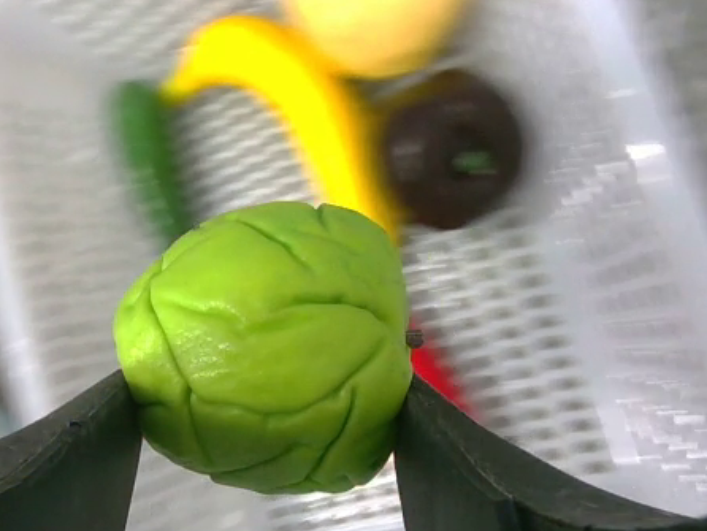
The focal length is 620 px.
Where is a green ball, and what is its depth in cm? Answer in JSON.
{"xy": [260, 338], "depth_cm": 11.6}
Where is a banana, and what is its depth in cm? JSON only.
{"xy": [249, 53], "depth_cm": 29.4}
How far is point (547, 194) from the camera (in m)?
0.266
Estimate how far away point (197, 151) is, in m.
0.349
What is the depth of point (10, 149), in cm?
29.8
